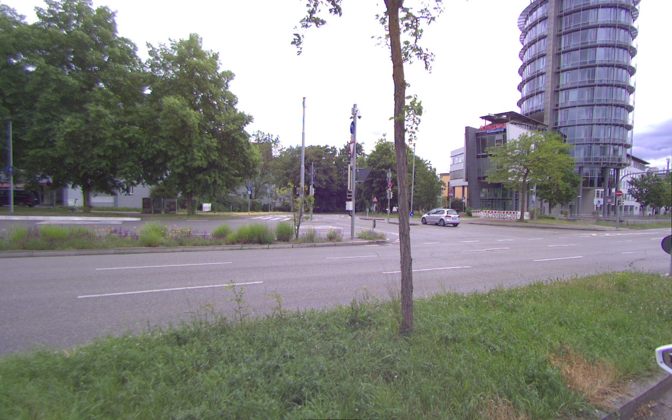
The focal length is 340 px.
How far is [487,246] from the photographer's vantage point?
15.1 m

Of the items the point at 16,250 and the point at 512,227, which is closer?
the point at 16,250

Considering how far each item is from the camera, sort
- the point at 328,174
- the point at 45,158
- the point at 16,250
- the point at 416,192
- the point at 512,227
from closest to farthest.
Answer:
the point at 16,250, the point at 45,158, the point at 512,227, the point at 416,192, the point at 328,174

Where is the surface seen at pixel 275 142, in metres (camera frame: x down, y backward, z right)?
(-13.07, -67.15, -12.19)

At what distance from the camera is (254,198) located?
58864mm

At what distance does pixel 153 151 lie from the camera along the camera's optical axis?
26393 millimetres

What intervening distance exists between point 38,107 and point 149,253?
65.6 ft

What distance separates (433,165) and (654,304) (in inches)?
1799

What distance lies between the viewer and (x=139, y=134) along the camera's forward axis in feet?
84.7

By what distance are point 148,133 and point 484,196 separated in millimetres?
61378

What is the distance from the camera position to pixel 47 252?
1018 centimetres

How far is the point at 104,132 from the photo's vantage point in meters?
23.8

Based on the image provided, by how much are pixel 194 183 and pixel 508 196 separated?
56231 millimetres

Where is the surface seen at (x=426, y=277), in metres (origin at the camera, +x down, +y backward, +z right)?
(1.43, -7.99, 2.05)

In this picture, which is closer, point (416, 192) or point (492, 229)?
point (492, 229)

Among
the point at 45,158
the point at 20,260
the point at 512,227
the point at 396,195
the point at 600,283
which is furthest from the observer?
the point at 512,227

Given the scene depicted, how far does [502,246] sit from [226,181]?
2384 cm

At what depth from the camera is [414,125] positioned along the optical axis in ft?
10.4

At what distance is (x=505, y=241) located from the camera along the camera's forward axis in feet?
59.4

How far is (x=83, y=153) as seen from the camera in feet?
80.3

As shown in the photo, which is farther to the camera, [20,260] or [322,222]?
[322,222]

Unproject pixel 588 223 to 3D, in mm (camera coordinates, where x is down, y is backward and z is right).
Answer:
(1138, -38016, 27615)

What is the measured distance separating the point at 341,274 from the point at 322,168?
5787 centimetres
